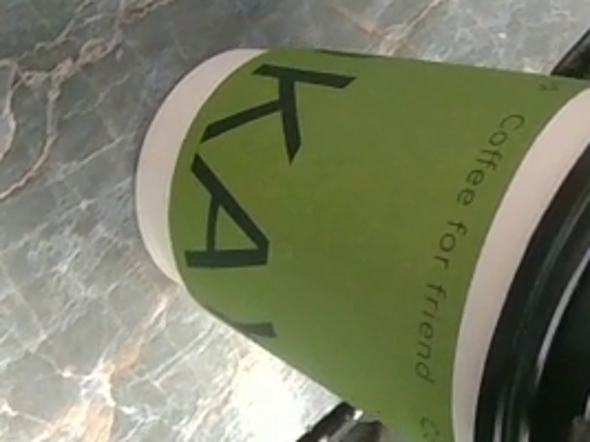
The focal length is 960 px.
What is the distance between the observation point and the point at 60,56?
0.653 ft

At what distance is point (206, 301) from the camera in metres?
0.209

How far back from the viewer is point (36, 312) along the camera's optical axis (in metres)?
0.211

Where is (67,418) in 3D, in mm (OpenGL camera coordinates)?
(-50, -45, -224)

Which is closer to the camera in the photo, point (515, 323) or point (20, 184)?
point (515, 323)

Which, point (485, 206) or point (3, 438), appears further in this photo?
point (3, 438)

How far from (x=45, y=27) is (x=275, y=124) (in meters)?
0.046

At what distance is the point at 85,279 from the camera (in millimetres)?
217

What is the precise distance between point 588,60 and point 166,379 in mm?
126

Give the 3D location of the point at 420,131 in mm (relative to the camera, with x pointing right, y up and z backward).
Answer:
(22, 15, -168)

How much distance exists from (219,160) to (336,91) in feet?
0.092

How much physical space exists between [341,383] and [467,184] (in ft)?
0.154

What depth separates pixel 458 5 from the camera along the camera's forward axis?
284 mm

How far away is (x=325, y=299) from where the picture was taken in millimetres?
172

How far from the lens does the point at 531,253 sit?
14.2 centimetres

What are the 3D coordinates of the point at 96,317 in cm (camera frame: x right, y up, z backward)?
(-4.3, -2.2, -22.2)

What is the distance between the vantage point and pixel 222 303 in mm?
204

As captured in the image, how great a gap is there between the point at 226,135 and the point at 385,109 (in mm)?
37

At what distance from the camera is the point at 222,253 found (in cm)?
19.6

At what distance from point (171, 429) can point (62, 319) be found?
0.048 m
